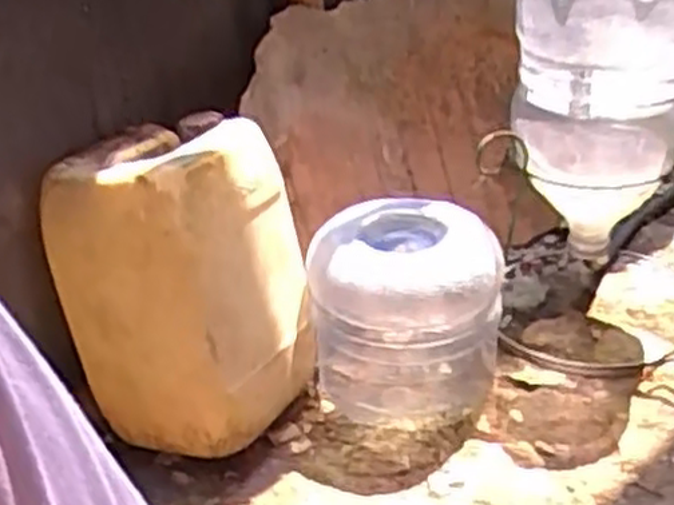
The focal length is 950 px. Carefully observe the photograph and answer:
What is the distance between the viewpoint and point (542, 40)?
1211 millimetres

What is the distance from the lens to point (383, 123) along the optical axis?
147.3 centimetres

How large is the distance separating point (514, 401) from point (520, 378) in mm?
58

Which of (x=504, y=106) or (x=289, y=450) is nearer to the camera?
(x=289, y=450)

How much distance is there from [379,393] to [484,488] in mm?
218

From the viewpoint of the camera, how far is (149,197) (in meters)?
1.063

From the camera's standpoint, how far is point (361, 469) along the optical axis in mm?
1229

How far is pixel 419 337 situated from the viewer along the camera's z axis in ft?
4.062

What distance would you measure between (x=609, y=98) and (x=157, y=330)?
0.638m

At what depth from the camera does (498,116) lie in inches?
65.13

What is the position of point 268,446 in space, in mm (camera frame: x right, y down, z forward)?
(-91, 258, 1265)

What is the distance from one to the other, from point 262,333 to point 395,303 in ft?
0.578

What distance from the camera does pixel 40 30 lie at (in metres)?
1.084

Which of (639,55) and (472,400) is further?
(472,400)

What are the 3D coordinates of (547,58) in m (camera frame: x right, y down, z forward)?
(0.272, -0.252, 1.227)

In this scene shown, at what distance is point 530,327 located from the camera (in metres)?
1.453

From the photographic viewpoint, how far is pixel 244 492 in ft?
4.006

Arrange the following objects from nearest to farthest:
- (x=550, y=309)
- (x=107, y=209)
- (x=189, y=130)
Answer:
(x=107, y=209) → (x=189, y=130) → (x=550, y=309)

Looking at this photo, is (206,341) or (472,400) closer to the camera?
(206,341)

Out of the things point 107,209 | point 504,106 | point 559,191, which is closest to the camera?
point 107,209

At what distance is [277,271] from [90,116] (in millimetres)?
311

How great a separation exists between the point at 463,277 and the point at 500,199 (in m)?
0.456

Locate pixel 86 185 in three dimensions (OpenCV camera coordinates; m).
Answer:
(-0.285, -0.077, 1.086)
